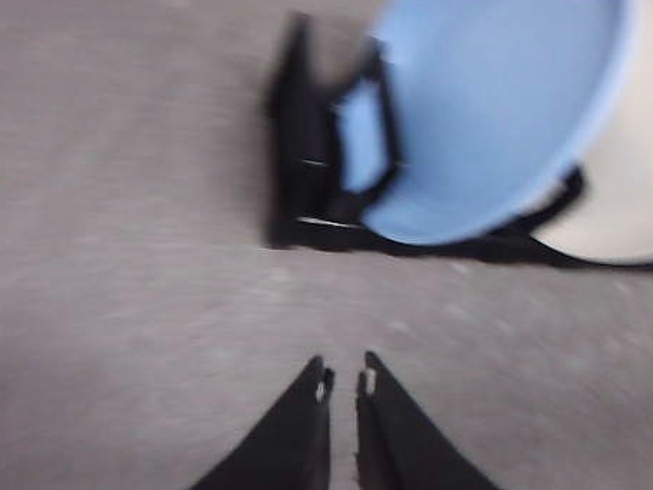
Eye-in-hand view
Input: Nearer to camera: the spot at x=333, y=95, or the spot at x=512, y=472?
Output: The spot at x=512, y=472
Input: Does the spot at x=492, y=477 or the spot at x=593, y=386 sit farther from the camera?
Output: The spot at x=593, y=386
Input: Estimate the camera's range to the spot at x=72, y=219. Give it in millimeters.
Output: 355 millimetres
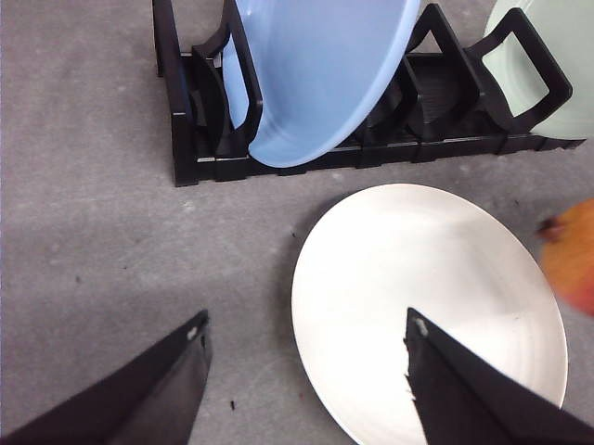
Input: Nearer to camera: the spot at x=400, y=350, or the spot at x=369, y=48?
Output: The spot at x=369, y=48
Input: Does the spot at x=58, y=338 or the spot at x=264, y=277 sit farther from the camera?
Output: The spot at x=264, y=277
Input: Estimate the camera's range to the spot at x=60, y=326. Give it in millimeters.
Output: 254 millimetres
